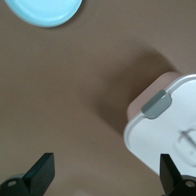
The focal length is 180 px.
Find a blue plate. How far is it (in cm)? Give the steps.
Location: (42, 1)
Endpoints: (7, 4), (80, 4)
Span in pixels = 80 - 7 = 73 px
Real span: about 16.4 cm
Depth = focal length * real span / span in pixels = 180 * 16.4 / 73 = 40.4 cm
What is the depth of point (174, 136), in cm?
40.9
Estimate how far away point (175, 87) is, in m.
0.368
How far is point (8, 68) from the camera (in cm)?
46.9
